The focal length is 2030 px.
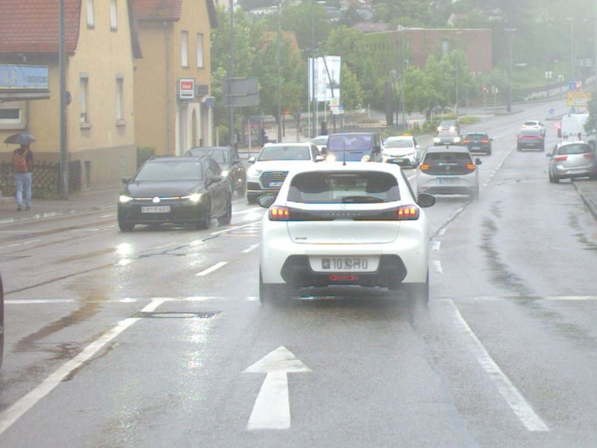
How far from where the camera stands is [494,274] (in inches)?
980

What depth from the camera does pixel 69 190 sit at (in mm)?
60221

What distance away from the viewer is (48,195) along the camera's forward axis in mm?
50995

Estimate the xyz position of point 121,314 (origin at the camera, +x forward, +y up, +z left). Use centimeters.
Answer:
(1904, -84, 165)

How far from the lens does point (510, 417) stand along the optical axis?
11506 millimetres

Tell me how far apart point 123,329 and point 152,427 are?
6.32m

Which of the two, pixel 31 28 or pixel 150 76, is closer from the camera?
pixel 31 28

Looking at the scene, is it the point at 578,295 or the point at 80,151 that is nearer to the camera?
the point at 578,295

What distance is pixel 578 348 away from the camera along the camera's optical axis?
15.6 metres

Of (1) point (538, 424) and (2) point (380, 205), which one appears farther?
(2) point (380, 205)

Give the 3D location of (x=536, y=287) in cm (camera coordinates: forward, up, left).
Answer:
(2238, -71, -264)

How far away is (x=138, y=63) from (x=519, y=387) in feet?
190

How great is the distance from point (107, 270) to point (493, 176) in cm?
3097

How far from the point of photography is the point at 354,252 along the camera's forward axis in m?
19.0

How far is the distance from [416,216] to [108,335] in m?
3.59

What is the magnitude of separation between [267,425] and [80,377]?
2.72 metres

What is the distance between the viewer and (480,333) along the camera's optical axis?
16718mm

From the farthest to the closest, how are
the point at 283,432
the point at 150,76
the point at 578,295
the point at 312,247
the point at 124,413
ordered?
1. the point at 150,76
2. the point at 578,295
3. the point at 312,247
4. the point at 124,413
5. the point at 283,432

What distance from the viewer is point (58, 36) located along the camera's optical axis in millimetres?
63570

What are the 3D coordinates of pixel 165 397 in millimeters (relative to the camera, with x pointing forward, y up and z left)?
(12555, -1060, 814)

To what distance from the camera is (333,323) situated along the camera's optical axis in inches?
728

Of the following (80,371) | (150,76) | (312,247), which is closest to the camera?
(80,371)

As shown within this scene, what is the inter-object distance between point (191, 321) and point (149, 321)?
0.37 m
